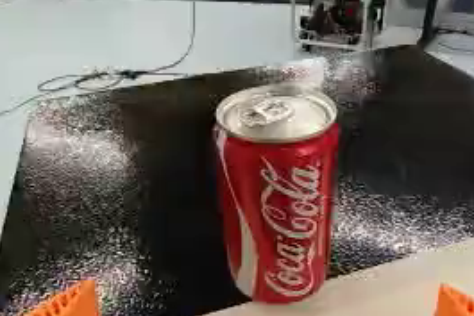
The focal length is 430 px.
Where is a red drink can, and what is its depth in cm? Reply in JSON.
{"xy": [278, 131], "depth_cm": 18.1}
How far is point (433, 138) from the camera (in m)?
0.390
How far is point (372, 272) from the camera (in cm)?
25.4
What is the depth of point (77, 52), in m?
2.951
